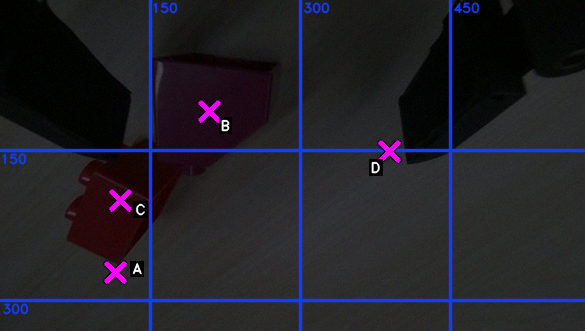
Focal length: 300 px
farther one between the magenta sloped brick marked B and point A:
point A
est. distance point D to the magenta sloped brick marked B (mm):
71
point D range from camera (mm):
118
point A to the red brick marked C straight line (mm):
75
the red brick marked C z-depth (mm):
93
